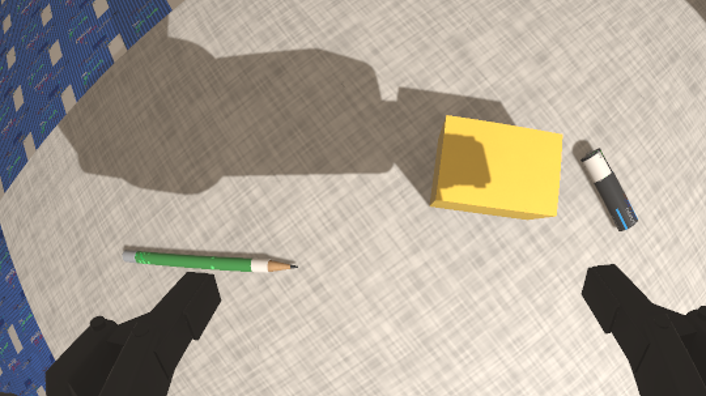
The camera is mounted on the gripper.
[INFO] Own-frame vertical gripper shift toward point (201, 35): up
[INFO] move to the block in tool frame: right 45 mm, up 9 mm, forward 78 mm
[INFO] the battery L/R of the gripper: right
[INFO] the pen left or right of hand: left
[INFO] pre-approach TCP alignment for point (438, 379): right 25 mm, down 114 mm
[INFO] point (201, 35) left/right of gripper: left
